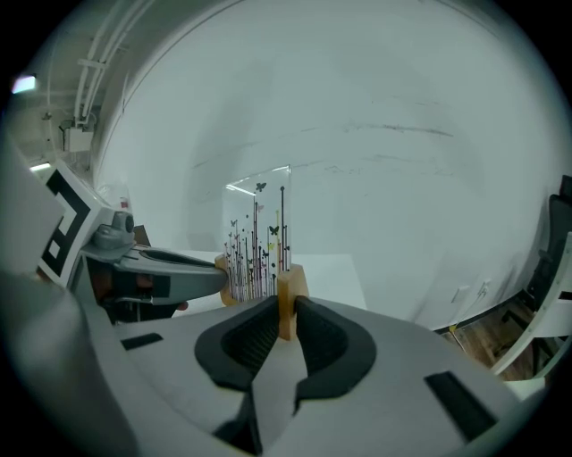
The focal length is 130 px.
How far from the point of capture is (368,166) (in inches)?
13.83

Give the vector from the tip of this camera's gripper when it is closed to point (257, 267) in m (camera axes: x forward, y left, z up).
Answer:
(0.013, 0.021, 0.017)

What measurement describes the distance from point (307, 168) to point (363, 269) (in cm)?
40.1

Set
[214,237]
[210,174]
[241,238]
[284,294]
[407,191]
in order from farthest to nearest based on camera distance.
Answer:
[214,237]
[210,174]
[407,191]
[241,238]
[284,294]

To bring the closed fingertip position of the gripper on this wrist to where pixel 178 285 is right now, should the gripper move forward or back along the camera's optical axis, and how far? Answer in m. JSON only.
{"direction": "back", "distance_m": 0.019}

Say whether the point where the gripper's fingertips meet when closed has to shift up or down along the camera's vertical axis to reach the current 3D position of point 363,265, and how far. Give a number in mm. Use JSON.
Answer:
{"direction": "down", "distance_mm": 82}

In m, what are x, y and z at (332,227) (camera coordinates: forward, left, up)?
(0.437, -0.146, 0.004)

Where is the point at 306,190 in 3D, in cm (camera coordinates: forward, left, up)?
(42.4, -5.8, 12.2)

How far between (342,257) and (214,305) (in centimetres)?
25.1

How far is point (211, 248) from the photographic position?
619 mm

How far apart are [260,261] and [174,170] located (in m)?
0.79

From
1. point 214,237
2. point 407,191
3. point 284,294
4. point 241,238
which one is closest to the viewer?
point 284,294

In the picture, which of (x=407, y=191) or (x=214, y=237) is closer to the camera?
(x=407, y=191)

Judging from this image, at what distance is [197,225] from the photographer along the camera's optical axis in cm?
60.7

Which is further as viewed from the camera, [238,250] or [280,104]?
[280,104]

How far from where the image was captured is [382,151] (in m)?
0.32

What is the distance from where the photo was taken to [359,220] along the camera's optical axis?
1.330 ft

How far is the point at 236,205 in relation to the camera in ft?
0.42

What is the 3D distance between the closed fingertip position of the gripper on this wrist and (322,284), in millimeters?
125

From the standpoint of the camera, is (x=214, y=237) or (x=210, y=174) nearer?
(x=210, y=174)

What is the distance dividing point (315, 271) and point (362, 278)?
33.4 cm

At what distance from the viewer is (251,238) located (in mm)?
117

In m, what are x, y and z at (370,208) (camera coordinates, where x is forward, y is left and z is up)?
(0.386, -0.260, 0.063)

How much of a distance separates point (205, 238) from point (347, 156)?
0.70 meters

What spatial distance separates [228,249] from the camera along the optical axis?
135 mm

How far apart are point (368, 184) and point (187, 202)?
784 millimetres

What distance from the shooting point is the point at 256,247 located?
0.12 m
